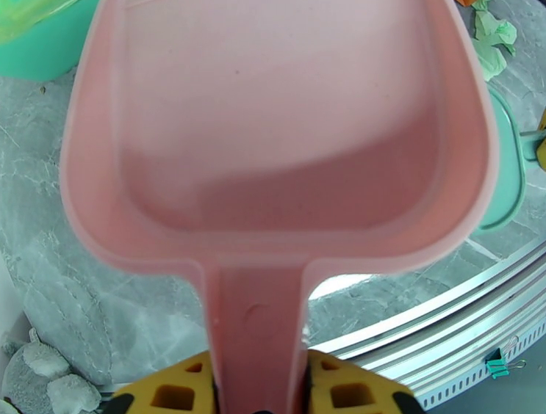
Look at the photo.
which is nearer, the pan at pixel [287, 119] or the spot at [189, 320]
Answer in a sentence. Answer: In the depth comparison of the pan at pixel [287, 119] and the spot at [189, 320], the closer one is the pan at pixel [287, 119].
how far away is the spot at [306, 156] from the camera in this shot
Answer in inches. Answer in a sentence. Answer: The spot at [306, 156] lies at roughly 3.9 inches from the camera.
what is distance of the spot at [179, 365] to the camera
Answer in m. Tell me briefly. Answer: The spot at [179, 365] is at a depth of 0.076 metres.
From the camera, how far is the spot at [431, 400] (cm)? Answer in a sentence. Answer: In this image, the depth of the spot at [431, 400] is roughly 29.1 centimetres.
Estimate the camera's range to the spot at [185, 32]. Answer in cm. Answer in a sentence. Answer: The distance from the camera to the spot at [185, 32] is 10.1 centimetres.
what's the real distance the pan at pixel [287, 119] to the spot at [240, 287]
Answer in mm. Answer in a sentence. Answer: The 3D distance between the pan at pixel [287, 119] and the spot at [240, 287] comes to 60 millimetres.
